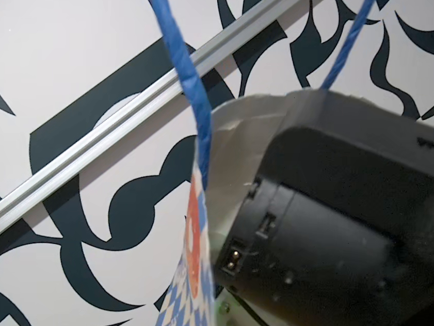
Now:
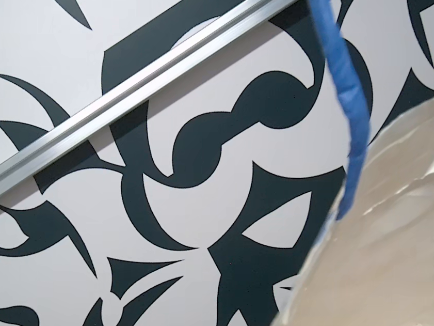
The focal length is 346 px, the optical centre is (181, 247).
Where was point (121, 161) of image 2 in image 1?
[58, 234]
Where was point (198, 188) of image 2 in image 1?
[137, 248]
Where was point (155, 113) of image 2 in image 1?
[86, 185]
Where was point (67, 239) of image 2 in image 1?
[8, 318]
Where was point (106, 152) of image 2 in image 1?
[42, 227]
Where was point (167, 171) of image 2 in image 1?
[105, 236]
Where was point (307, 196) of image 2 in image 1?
hidden
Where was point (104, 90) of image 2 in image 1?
[34, 170]
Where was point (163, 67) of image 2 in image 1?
[89, 144]
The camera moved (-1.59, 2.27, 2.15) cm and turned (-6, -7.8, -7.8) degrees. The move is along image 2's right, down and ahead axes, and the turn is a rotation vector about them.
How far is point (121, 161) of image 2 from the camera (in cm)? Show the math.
In image 1: (58, 234)
Lens distortion: small, but non-square pixels can throw off triangulation
Estimated depth ≈ 48.1 cm
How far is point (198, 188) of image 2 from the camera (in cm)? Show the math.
In image 1: (137, 248)
Lens distortion: small, but non-square pixels can throw off triangulation
Estimated depth ≈ 50.3 cm
